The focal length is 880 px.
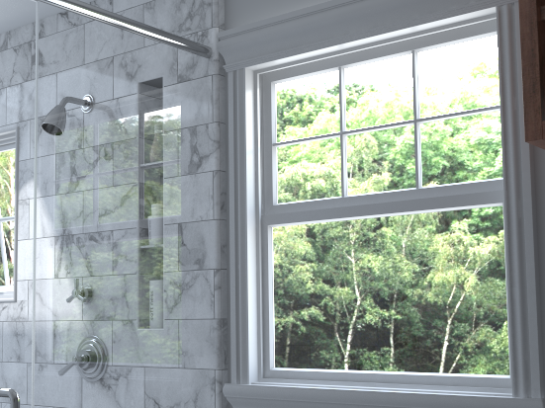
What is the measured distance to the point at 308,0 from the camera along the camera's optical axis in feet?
9.10

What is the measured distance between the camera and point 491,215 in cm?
1469

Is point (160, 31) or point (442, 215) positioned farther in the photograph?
point (442, 215)

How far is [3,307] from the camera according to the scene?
215 inches

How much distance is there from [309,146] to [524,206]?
1380cm

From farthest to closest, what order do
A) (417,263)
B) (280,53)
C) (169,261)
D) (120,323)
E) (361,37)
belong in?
(417,263) > (169,261) > (120,323) > (280,53) > (361,37)

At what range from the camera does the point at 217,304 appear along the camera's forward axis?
9.25 feet

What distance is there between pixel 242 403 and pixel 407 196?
82 cm

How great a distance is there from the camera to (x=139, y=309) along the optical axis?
5621 mm

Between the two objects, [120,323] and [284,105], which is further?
[284,105]

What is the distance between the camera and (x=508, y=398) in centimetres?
222

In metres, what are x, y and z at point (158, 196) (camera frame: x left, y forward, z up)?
(0.82, 6.31, 0.06)

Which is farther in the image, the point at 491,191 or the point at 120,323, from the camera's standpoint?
the point at 120,323

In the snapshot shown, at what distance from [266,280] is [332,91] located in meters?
13.7

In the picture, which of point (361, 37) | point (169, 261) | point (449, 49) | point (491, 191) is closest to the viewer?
point (491, 191)

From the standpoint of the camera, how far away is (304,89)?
1640cm

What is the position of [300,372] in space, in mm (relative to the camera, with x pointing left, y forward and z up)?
(-85, 2699, -522)

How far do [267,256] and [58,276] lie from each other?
3117mm

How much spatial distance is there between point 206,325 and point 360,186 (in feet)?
33.0

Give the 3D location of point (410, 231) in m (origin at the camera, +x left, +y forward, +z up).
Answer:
(-2.34, 15.01, -0.47)

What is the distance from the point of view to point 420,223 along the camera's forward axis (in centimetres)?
1502

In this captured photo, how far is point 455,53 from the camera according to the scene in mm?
15833

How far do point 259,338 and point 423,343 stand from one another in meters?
12.0
